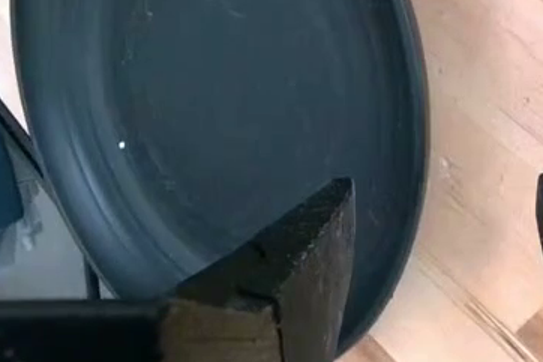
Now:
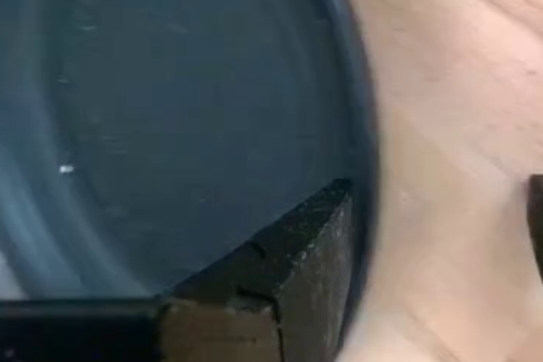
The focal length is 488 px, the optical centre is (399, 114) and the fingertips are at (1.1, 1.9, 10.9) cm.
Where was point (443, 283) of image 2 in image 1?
[478, 244]
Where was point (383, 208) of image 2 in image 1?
[425, 175]
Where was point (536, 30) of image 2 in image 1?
out of view
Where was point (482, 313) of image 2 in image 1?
[515, 270]
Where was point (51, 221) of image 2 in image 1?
[107, 193]
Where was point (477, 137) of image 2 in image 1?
[513, 109]
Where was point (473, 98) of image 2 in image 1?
[509, 73]
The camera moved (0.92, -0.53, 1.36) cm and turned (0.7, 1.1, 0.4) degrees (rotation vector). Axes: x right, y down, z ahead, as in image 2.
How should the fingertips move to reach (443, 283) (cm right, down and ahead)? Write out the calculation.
Same point in image 1: (478, 244)
Lens distortion: small
With the camera's turn undone = (478, 244) rotated by (-0.7, -1.1, -0.4) degrees = (470, 249)
Shift in y = 249 − 283 = -34 px
Pixels from centre = 249 − 114 = 135 px
Depth = (focal length × move down − pixels from centre × move ahead) / shift = (488 × (-0.53) − 135 × 1.36) / (-34) = (-258.64 − 183.6) / (-34) = -442.24 / (-34) = 13.0 cm
Right of the camera = (x − centre x) × depth / focal length = (443 − 399) × 13.0 / 488 = 1.2 cm
Down from the camera = (y − centre y) × depth / focal length = (283 − 114) × 13.0 / 488 = 4.5 cm
From the fingertips = (right, down, depth) − fingertips = (1.2, 4.5, 13.0) − (1.1, 1.9, 10.9) = (0.1, 2.6, 2.1) cm
Between the fingers? no
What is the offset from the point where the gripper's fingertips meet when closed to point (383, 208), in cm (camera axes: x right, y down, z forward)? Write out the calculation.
Same point in image 1: (425, 175)
Lens distortion: small
With the camera's turn undone = (425, 175) rotated by (-0.7, -1.1, -0.4) degrees = (416, 181)
Shift in x = 416 − 383 = 33 px
Pixels from centre = 416 − 399 = 17 px
Depth = (focal length × move right − pixels from centre × move ahead) / shift = (488 × 0.92 − 17 × 1.36) / 33 = (448.96 − 23.12) / 33 = 425.84 / 33 = 12.9 cm
Right of the camera = (x − centre x) × depth / focal length = (383 − 399) × 12.9 / 488 = -0.4 cm
Down from the camera = (y − centre y) × depth / focal length = (208 − 114) × 12.9 / 488 = 2.5 cm
From the fingertips = (right, down, depth) − fingertips = (-0.4, 2.5, 12.9) − (1.1, 1.9, 10.9) = (-1.5, 0.6, 2.0) cm
Between the fingers? no
